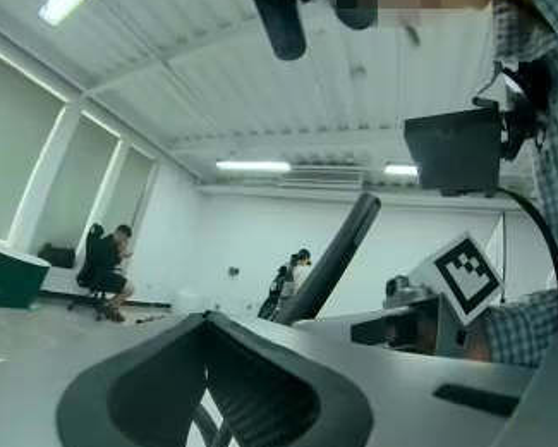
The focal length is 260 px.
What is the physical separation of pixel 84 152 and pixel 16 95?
4.097 feet

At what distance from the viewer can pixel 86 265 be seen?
267.9cm

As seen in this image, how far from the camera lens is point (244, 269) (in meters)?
4.749

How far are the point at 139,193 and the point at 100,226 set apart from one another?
1020 millimetres

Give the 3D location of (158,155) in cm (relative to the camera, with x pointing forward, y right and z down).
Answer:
(406.7, -206.3, -117.8)

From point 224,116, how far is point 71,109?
7.167ft

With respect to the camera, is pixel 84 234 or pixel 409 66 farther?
pixel 84 234

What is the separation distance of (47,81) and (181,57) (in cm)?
204.6

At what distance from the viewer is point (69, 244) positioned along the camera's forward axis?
2871mm

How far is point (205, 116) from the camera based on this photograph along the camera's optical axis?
10.732 feet

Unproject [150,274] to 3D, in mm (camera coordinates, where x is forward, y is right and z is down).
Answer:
(4181, -2201, 963)

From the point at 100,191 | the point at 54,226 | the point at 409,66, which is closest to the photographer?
the point at 409,66

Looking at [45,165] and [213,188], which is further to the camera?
[213,188]

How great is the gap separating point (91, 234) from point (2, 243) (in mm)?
1187

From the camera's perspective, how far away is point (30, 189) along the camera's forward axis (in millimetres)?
2221

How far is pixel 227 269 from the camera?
4.835 meters

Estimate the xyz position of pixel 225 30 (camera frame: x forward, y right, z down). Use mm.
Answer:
(1830, -362, -1653)

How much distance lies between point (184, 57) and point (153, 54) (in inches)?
13.55

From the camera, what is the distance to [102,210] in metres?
3.240

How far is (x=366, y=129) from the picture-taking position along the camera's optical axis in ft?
10.371

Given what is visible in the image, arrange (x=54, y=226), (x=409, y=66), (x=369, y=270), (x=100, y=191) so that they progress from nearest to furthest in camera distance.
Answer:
(x=409, y=66)
(x=54, y=226)
(x=100, y=191)
(x=369, y=270)

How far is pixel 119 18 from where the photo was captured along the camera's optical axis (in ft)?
5.049

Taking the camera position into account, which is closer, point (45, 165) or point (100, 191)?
point (45, 165)
